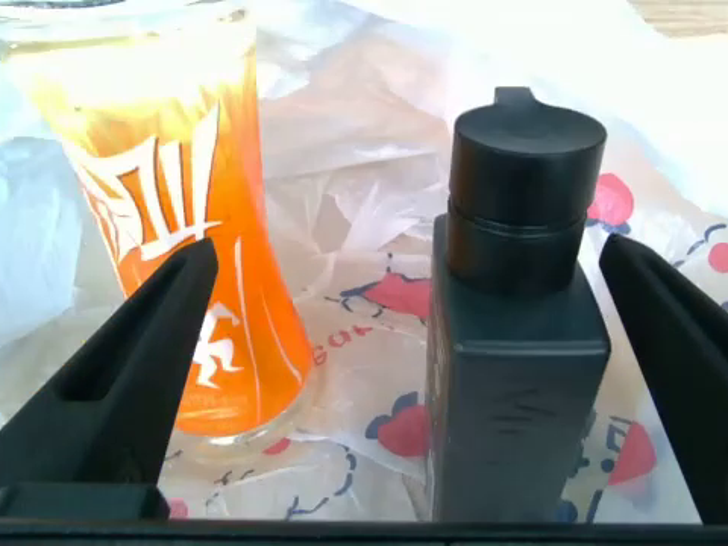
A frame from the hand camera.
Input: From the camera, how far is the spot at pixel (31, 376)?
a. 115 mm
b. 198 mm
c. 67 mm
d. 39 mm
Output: b. 198 mm
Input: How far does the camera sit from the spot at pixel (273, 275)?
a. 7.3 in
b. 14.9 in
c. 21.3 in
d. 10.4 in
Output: a. 7.3 in
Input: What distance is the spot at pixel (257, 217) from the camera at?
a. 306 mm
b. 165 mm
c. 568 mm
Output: b. 165 mm
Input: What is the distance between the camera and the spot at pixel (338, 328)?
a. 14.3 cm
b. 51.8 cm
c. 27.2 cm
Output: c. 27.2 cm
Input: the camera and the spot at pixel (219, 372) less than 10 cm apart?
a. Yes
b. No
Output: b. No
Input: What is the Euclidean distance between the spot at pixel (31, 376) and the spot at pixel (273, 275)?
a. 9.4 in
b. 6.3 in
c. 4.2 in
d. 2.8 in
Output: c. 4.2 in
